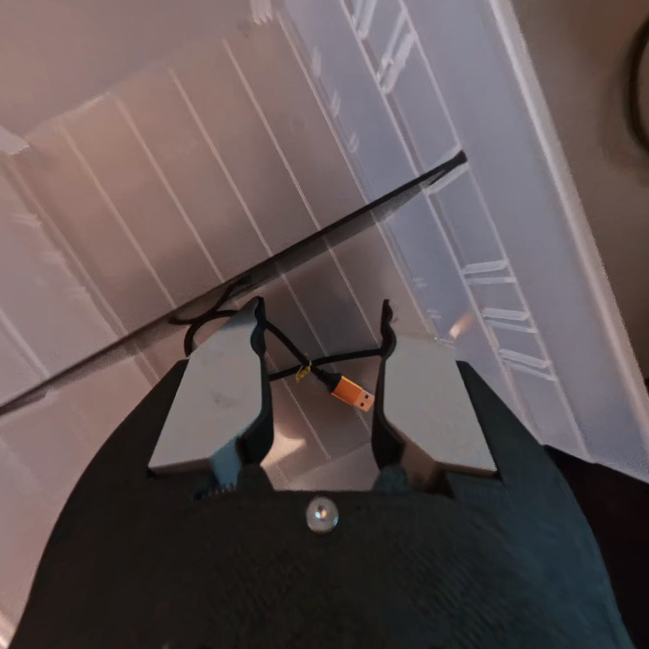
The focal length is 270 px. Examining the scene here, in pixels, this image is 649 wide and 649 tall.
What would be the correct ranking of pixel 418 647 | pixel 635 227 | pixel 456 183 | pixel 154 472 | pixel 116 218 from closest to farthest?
pixel 418 647 → pixel 154 472 → pixel 456 183 → pixel 116 218 → pixel 635 227

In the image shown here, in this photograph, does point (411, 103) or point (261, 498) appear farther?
point (411, 103)

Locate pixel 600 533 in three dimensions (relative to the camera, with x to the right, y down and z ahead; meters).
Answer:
(0.210, 0.159, 0.206)

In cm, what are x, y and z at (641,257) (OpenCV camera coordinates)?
(22.5, -4.8, 19.3)

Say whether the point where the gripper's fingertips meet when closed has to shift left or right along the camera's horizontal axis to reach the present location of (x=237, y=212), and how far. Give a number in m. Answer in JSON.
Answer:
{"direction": "left", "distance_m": 0.053}

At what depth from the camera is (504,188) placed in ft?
0.302

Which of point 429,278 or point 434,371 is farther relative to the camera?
point 429,278

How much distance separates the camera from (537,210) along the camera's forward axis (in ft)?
0.281

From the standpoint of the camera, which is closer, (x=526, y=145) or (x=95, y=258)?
(x=526, y=145)

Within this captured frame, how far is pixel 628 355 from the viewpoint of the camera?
8.6 cm

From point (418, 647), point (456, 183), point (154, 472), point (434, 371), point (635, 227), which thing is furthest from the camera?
point (635, 227)

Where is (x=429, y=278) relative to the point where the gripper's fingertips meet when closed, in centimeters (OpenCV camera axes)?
(6.3, -1.3, 1.1)

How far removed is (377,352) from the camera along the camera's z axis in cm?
18.0

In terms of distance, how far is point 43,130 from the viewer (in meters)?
0.152

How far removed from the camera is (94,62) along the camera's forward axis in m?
0.150

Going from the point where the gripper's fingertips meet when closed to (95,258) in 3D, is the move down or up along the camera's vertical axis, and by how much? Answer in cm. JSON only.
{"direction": "up", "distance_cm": 2.5}

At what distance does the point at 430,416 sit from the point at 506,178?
0.081 m

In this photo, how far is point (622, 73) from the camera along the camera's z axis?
0.574 ft

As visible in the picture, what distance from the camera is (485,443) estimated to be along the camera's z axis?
0.066 metres

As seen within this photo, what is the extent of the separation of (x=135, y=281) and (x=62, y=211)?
0.054 metres

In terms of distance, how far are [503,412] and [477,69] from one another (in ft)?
0.329

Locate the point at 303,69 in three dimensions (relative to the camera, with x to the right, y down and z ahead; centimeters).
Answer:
(-1.3, -15.1, 16.1)

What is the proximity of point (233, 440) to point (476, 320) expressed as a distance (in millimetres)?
131

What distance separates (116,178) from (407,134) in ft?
0.535

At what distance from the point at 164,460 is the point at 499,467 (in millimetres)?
76

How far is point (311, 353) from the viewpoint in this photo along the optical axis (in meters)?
0.183

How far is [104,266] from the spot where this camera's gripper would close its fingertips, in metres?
0.135
